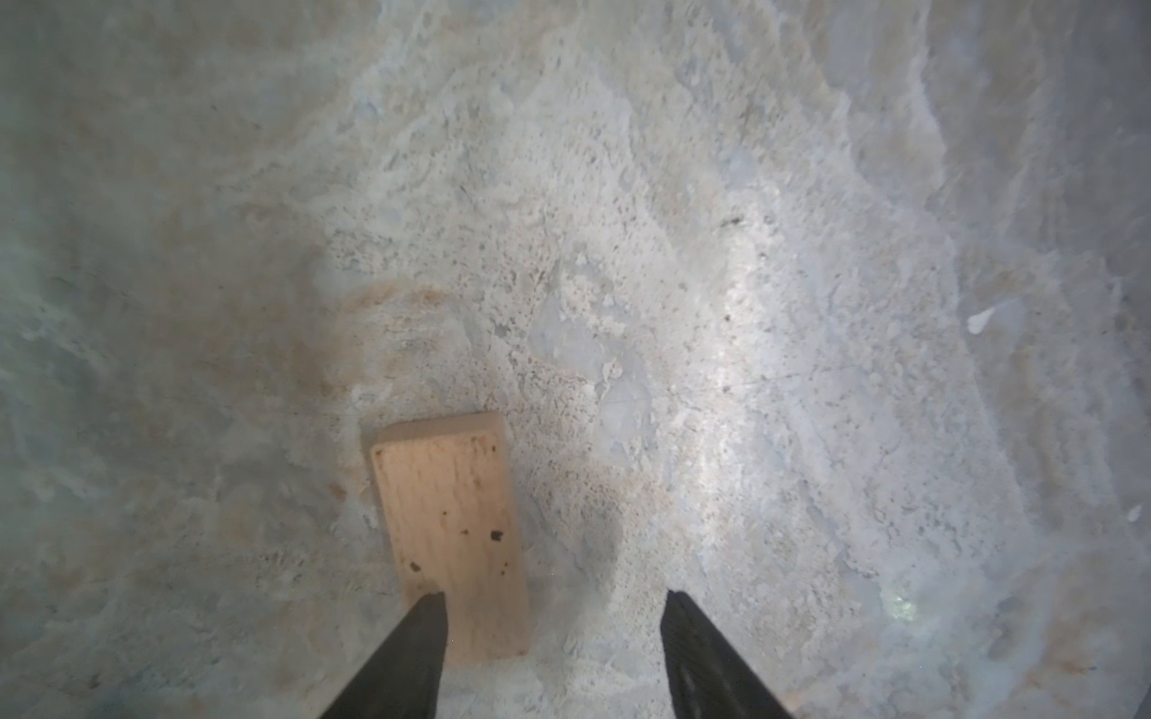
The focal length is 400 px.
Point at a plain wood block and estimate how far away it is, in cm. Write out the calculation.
Position in the image: (437, 460)
Edge pixels: (393, 549), (517, 531)
Apparent size = sqrt((517 - 393)**2 + (549 - 531)**2) = 125 px
True size ~ 3.0 cm
Depth = focal length * true size / apparent size = 400 * 3.0 / 125 = 9.6 cm
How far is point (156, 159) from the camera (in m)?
0.088
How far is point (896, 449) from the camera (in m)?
0.113
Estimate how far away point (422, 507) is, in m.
0.095
